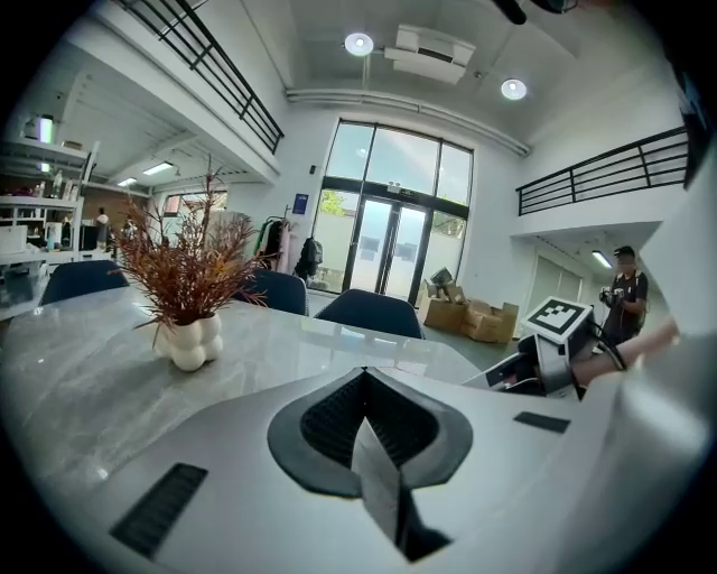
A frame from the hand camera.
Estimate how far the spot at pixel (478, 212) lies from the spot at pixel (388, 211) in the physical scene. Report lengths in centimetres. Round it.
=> 216cm
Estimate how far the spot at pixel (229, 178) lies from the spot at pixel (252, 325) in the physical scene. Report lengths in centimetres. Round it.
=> 490cm
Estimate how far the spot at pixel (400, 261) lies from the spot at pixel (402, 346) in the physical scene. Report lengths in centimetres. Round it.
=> 349cm
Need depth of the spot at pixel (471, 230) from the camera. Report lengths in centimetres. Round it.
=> 339cm
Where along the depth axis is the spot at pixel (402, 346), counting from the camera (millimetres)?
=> 452mm
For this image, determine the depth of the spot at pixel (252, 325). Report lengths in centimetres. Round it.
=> 39cm
